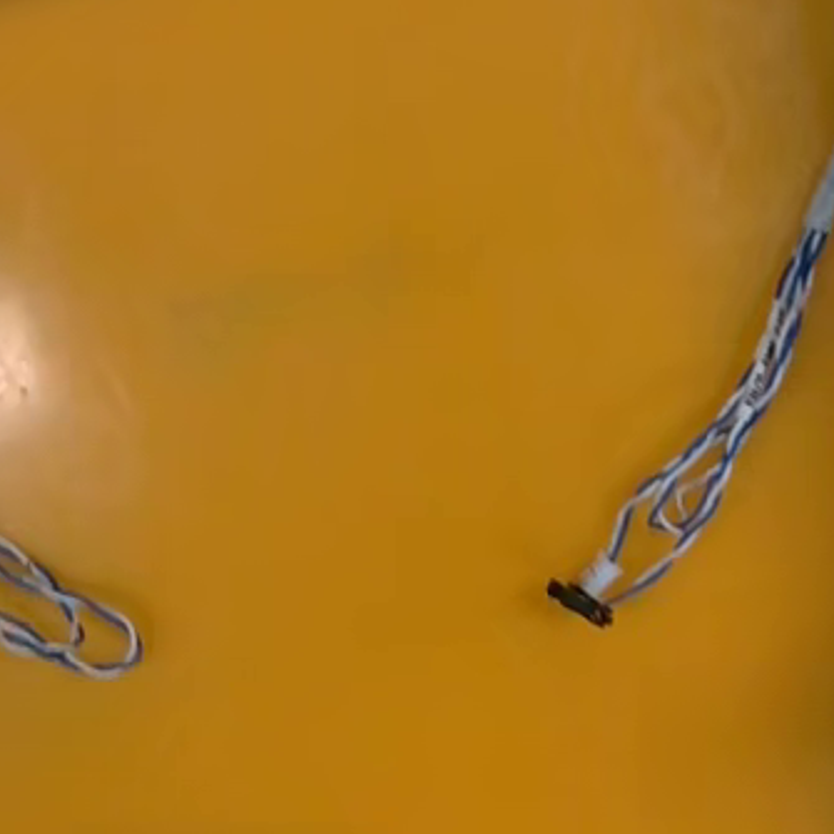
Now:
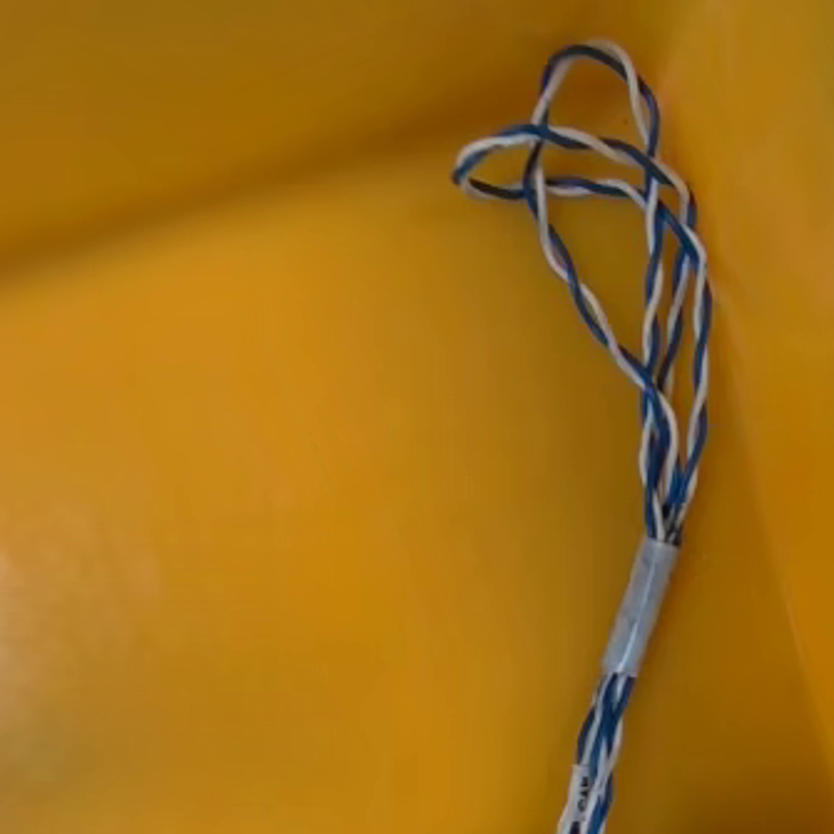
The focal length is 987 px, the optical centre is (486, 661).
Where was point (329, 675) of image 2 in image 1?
[596, 217]
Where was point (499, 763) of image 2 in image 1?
[716, 298]
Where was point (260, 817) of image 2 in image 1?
[533, 328]
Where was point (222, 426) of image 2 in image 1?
[533, 4]
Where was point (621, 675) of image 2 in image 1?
[818, 231]
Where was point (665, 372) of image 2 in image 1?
out of view
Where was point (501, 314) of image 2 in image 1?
out of view
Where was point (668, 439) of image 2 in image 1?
out of view
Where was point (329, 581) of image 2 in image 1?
[603, 139]
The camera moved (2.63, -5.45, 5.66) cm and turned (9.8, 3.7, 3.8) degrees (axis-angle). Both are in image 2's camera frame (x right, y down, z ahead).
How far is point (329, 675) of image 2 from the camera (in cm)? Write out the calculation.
In image 1: (596, 217)
Lens distortion: small
With the camera's turn undone = (596, 217) rotated by (-9.8, -3.7, -3.8) degrees = (505, 405)
Parallax in y = 405 − 675 = -270 px
Pixels from centre = 405 − 661 = -256 px
Depth = (focal length × move down − pixels from centre × move ahead) / parallax = (987 × (-5.45) − (-256) × 5.66) / (-270) = (-5379.15 − (-1448.96)) / (-270) = -3930.19 / (-270) = 14.6 cm
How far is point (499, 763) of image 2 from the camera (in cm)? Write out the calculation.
In image 1: (716, 298)
Lens distortion: small
With the camera's turn undone = (716, 298) rotated by (-9.8, -3.7, -3.8) degrees = (623, 472)
Parallax in y = 472 − 763 = -291 px
Pixels from centre = 472 − 661 = -189 px
Depth = (focal length × move down − pixels from centre × move ahead) / parallax = (987 × (-5.45) − (-189) × 5.66) / (-291) = (-5379.15 − (-1069.74)) / (-291) = -4309.41 / (-291) = 14.8 cm
